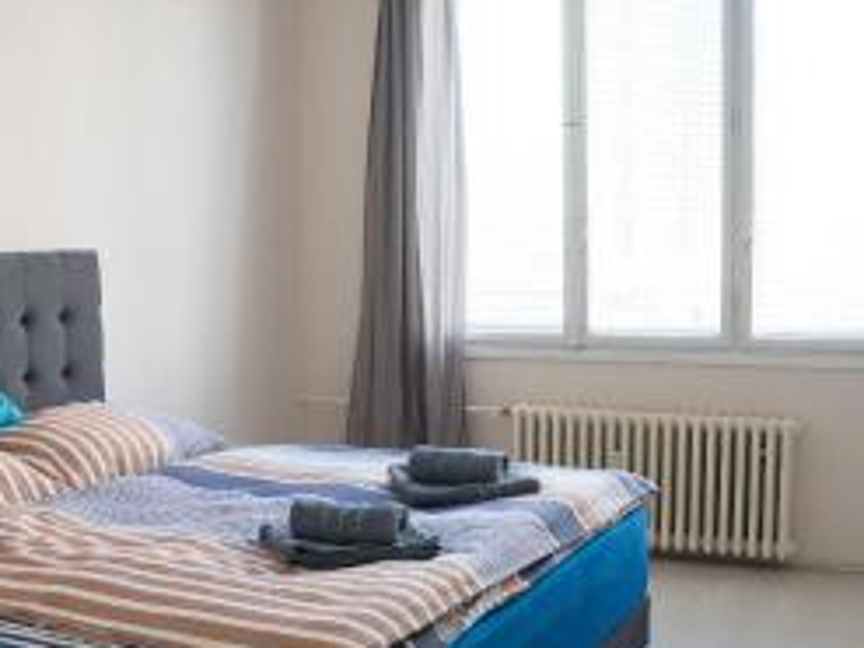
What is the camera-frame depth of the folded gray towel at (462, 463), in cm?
307.6
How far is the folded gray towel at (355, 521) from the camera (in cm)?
248.2
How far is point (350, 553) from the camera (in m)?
2.420
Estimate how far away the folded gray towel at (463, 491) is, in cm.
298.2
